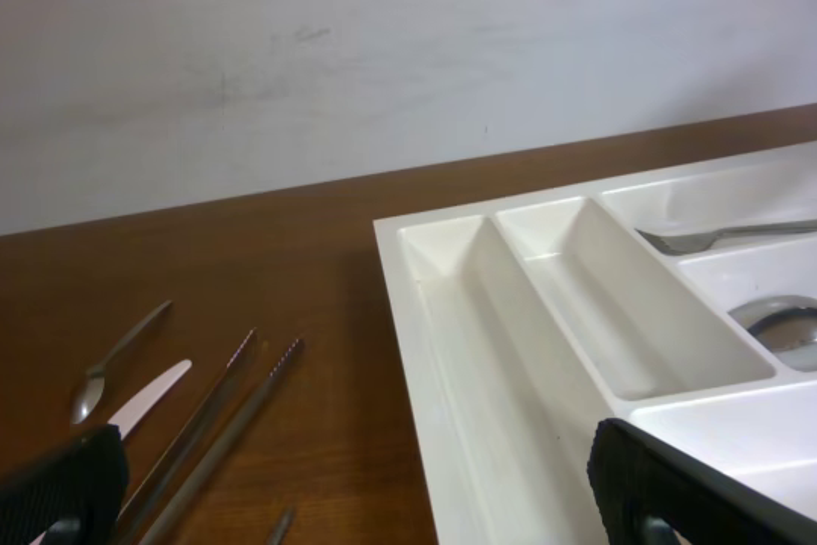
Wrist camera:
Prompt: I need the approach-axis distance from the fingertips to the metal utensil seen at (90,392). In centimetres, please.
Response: 21.0 cm ahead.

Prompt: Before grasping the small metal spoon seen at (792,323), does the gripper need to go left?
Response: No.

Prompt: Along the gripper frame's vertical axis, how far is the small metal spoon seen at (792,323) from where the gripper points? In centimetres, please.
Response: It's 8.9 cm down.

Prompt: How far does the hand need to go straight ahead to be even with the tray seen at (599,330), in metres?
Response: About 0.217 m along the axis.

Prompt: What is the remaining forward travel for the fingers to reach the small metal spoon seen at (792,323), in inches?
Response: Around 7.5 in forward.

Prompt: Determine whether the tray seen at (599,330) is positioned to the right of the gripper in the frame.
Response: Yes.

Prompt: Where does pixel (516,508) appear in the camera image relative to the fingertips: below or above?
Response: Pixel (516,508) appears below the fingertips in the camera image.

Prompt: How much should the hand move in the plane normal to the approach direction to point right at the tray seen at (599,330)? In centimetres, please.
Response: In the tool frame, pointing the fingers straight at the tray seen at (599,330) calls for a shift of 16.5 cm right and 11.2 cm down.

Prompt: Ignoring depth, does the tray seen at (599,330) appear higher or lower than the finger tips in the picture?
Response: In the picture, the tray seen at (599,330) appears higher than the finger tips.

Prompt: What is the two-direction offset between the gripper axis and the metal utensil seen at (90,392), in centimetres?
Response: The gripper should go 19.9 cm left and 16.2 cm down.

